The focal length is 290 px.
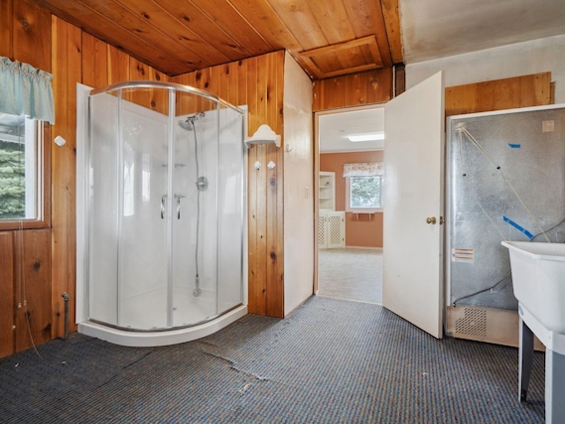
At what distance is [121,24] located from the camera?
7.11 feet

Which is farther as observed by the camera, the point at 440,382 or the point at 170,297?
the point at 170,297

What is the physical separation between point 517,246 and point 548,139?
3.11ft

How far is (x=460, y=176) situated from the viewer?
6.99 ft

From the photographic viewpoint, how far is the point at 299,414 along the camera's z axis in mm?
1358

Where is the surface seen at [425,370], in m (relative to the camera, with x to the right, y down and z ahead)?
(0.84, 0.94, 1.71)

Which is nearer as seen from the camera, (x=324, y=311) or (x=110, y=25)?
(x=110, y=25)

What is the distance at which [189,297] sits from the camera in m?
2.40

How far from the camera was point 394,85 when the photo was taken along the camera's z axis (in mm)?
2805

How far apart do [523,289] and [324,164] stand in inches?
234

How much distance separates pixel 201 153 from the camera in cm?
258

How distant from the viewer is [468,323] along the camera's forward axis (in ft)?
6.92

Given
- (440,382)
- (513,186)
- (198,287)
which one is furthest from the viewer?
(198,287)

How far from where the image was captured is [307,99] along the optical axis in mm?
3029

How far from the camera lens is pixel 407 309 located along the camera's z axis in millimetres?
2438

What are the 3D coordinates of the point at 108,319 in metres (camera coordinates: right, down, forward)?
(-1.30, 0.80, 2.18)

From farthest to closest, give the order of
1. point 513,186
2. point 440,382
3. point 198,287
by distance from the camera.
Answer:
point 198,287 > point 513,186 > point 440,382

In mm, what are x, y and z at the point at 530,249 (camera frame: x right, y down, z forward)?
(1245, 189, 1452)

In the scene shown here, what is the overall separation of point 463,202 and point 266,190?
5.10 feet

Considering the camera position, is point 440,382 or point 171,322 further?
point 171,322

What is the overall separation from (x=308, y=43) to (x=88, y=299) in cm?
269

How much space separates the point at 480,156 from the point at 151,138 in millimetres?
2474

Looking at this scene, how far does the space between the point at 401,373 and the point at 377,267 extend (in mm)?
3056
